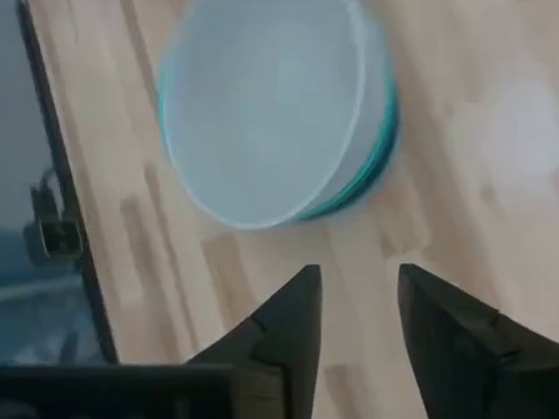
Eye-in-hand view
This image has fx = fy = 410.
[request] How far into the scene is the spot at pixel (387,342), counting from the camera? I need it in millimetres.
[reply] 352 mm
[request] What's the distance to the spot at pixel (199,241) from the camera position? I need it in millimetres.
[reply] 425 mm
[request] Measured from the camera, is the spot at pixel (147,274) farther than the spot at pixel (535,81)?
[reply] Yes
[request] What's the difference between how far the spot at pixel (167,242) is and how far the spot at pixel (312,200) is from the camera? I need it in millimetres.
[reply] 207 mm
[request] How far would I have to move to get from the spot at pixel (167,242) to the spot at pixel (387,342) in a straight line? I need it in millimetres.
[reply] 244 mm
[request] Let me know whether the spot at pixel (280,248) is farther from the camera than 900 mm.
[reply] No
